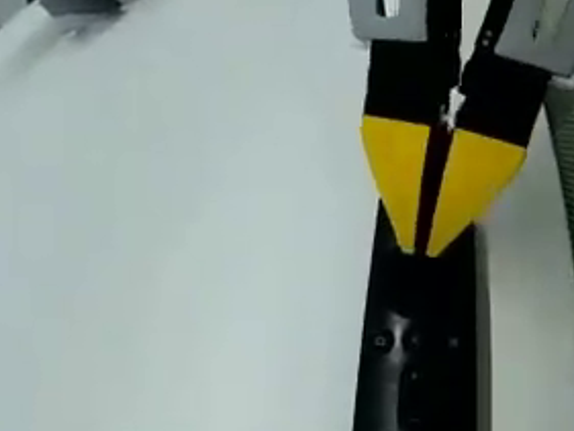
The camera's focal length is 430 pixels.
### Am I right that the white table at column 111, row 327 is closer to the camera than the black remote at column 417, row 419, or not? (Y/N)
N.

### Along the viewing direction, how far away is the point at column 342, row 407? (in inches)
5.5 in.

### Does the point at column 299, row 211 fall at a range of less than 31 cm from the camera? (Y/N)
Y.

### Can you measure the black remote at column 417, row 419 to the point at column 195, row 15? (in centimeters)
40.7 cm.

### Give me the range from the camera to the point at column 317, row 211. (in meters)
0.197 m.

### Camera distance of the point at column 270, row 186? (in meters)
0.214 m.

